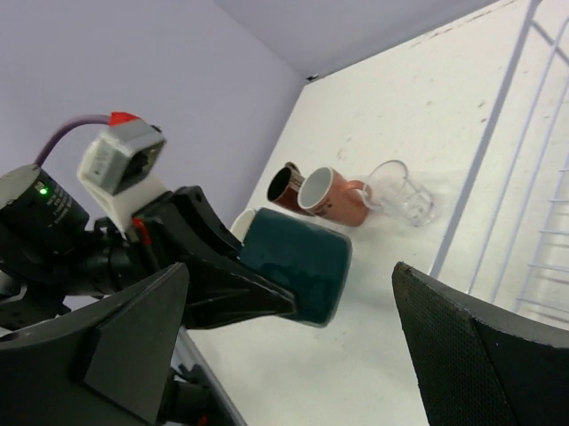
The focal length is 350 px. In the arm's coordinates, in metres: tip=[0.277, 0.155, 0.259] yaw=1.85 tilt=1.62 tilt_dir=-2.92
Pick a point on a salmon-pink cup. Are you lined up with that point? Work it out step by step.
Salmon-pink cup: pixel (333, 197)
Spot straight below the gripper: (537, 388)
Gap right in the picture ≈ -0.110 m
Gap up in the picture ≈ 0.250 m
Picture right, in the arm's axes = (cos(yaw), sin(yaw)) = (cos(1.85), sin(1.85)) = (-0.276, 0.961)
Picture up, in the arm's axes = (-sin(yaw), cos(yaw)) = (-0.961, -0.276)
Move = gap right × picture right + gap up × picture up = -0.110 × (-0.276, 0.961) + 0.250 × (-0.961, -0.276) = (-0.210, -0.175) m
New position = tip + move = (0.277, 0.155) + (-0.210, -0.175) = (0.067, -0.020) m
Length of the move = √((-0.210)² + (-0.175)²) = 0.273 m
Lined up (within 0.02 m)? 0.273 ≥ 0.02, so no
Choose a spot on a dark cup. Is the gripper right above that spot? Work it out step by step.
Dark cup: pixel (284, 185)
Spot straight below the gripper: (537, 388)
Gap right in the picture ≈ -0.209 m
Gap up in the picture ≈ 0.360 m
Picture right, in the arm's axes = (cos(yaw), sin(yaw)) = (cos(1.85), sin(1.85)) = (-0.276, 0.961)
Picture up, in the arm's axes = (-sin(yaw), cos(yaw)) = (-0.961, -0.276)
Move = gap right × picture right + gap up × picture up = -0.209 × (-0.276, 0.961) + 0.360 × (-0.961, -0.276) = (-0.288, -0.300) m
New position = tip + move = (0.277, 0.155) + (-0.288, -0.300) = (-0.011, -0.145) m
Length of the move = √((-0.288)² + (-0.300)²) = 0.416 m
Lined up (within 0.02 m)? 0.416 ≥ 0.02, so no
